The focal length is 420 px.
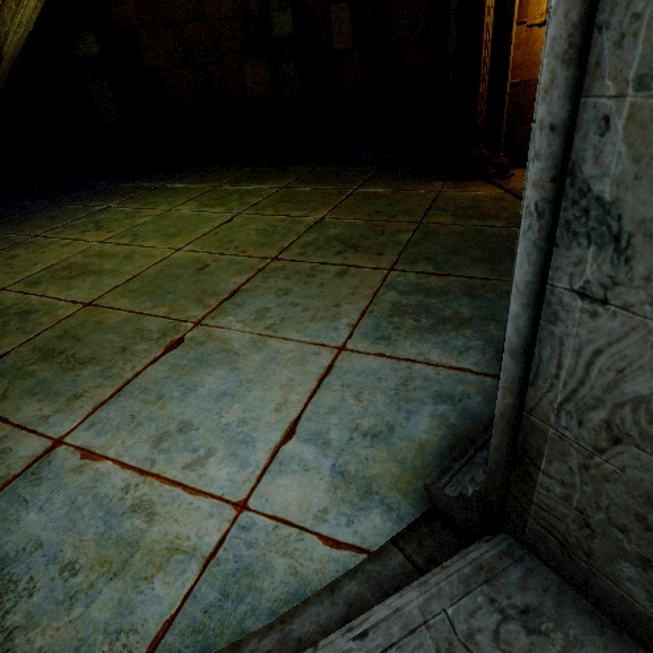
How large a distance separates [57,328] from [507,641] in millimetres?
3331

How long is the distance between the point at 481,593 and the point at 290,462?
967 mm

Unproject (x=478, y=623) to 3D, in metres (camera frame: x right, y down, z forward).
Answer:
(0.40, 0.77, 1.15)

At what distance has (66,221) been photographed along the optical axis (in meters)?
5.55

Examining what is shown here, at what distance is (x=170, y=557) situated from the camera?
1.66 m

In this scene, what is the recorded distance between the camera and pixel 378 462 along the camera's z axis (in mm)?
1913

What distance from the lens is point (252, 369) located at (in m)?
2.56

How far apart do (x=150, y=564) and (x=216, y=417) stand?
0.73 m

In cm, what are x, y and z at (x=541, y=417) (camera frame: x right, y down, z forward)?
(52, 22, 103)

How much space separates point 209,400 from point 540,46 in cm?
582

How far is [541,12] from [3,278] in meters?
6.70

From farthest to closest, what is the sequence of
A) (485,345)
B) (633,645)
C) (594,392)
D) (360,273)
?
(360,273) > (485,345) > (633,645) > (594,392)

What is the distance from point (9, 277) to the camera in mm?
4133

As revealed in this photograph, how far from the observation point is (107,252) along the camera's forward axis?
446cm

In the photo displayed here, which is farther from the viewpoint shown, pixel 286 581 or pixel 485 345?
pixel 485 345

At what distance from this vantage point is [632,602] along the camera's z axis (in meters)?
1.03

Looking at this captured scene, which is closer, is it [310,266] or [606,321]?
[606,321]

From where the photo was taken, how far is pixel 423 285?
3.20 m

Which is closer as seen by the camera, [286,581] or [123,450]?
[286,581]

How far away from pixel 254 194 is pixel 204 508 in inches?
190

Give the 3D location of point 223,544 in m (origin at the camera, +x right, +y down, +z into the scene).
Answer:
(-0.39, 0.83, 1.68)

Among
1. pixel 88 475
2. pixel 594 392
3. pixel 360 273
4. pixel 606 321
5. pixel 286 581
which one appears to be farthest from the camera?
pixel 360 273

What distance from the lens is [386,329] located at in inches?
109
